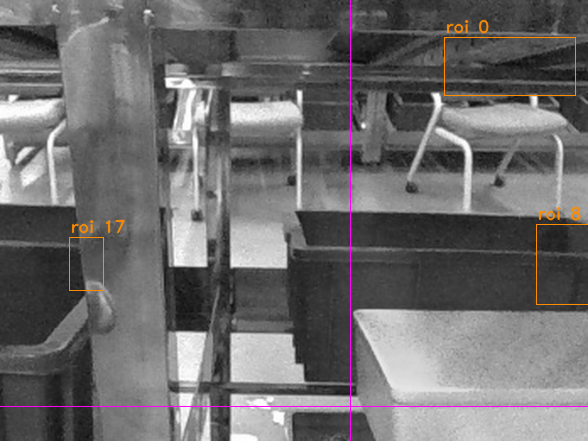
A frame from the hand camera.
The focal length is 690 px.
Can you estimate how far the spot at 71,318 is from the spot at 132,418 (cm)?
17.3

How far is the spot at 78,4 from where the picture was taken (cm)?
27.0

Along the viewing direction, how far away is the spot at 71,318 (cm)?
49.1

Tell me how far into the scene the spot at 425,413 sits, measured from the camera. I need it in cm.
57.1

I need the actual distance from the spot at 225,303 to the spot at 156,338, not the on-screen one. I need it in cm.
78.0

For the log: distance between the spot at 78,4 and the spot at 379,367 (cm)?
44.3

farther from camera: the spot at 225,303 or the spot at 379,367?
spot at 225,303

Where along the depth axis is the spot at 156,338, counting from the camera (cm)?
32.6

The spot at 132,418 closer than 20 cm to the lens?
No

